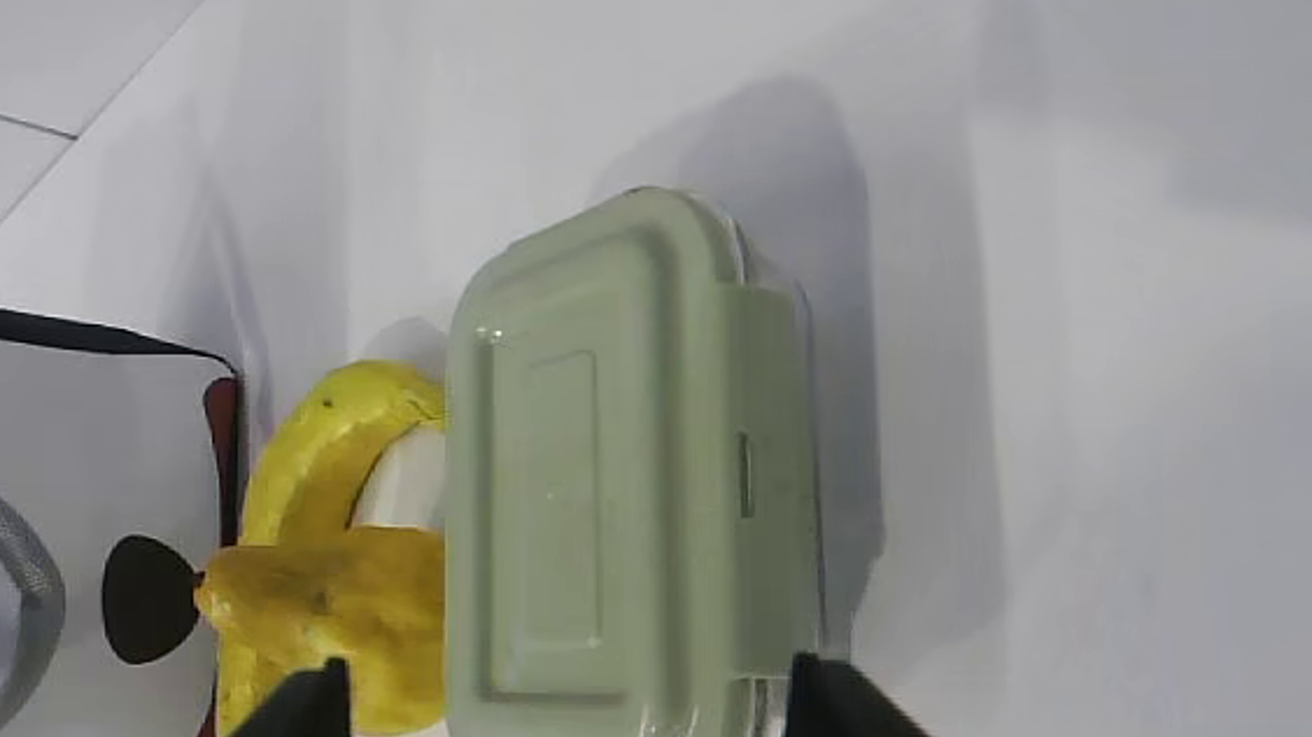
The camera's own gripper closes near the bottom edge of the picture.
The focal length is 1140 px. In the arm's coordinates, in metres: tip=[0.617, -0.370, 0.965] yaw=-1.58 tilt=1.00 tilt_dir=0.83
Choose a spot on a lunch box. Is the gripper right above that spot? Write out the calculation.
Lunch box: pixel (616, 488)
Going straight down, the gripper lands at: (1150, 712)
Offset right in the picture ≈ -0.083 m
Offset up in the picture ≈ 0.048 m
Picture right, in the arm's axes = (cos(yaw), sin(yaw)) = (cos(-1.58), sin(-1.58)) = (-0.009, -1.000)
Picture up, in the arm's axes = (-sin(yaw), cos(yaw)) = (1.000, -0.009)
Move = offset right · picture right + offset up · picture up = -0.083 · (-0.009, -1.000) + 0.048 · (1.000, -0.009) = (0.049, 0.083) m
Target = tip + move = (0.617, -0.370) + (0.049, 0.083) = (0.666, -0.287) m
Length of the move = √(0.049² + 0.083²) = 0.096 m
Lined up (within 0.02 m)? 0.096 ≥ 0.02, so no
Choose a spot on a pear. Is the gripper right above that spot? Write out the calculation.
Pear: pixel (348, 607)
Going straight down, the gripper lands at: (1150, 712)
Offset right in the picture ≈ -0.202 m
Offset up in the picture ≈ 0.030 m
Picture right, in the arm's axes = (cos(yaw), sin(yaw)) = (cos(-1.58), sin(-1.58)) = (-0.009, -1.000)
Picture up, in the arm's axes = (-sin(yaw), cos(yaw)) = (1.000, -0.009)
Move = offset right · picture right + offset up · picture up = -0.202 · (-0.009, -1.000) + 0.030 · (1.000, -0.009) = (0.032, 0.202) m
Target = tip + move = (0.617, -0.370) + (0.032, 0.202) = (0.649, -0.168) m
Length of the move = √(0.032² + 0.202²) = 0.205 m
Lined up (within 0.02 m)? 0.205 ≥ 0.02, so no
